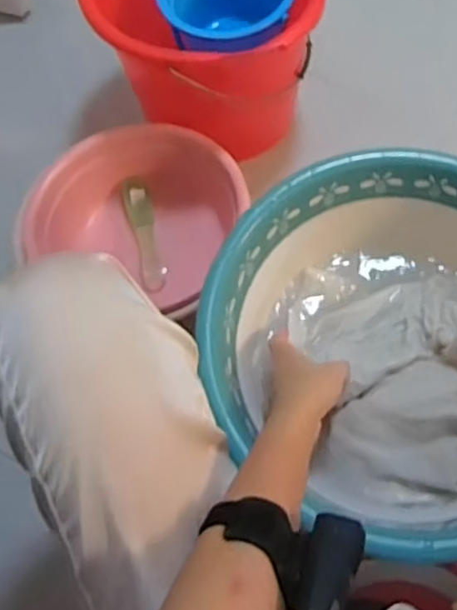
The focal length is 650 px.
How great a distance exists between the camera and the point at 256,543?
43.3 cm

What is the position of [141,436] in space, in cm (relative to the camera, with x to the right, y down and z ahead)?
(-5.5, 8.8, 48.1)

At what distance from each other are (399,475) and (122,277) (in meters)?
0.31

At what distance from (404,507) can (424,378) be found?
0.387 feet

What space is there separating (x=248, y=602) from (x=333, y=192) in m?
0.39

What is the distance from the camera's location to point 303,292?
70.8cm

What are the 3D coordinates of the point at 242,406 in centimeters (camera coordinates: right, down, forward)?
(1.7, 8.7, 59.9)

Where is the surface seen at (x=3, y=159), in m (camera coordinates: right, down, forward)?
(-0.450, -0.307, 1.404)

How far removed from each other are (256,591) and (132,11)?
2.764 feet

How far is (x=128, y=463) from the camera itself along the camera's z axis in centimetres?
47.1

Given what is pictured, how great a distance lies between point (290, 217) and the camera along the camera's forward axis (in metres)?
0.65

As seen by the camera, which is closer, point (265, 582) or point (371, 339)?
point (265, 582)

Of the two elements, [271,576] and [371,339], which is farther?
[371,339]

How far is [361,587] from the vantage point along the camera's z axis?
2.077ft

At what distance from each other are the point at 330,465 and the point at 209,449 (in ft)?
0.57

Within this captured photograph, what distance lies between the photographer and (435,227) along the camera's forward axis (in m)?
0.74

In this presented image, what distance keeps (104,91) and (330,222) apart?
0.89m

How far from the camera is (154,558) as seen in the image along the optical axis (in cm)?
45.4

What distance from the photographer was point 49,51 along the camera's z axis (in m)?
1.37

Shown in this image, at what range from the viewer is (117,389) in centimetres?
48.0
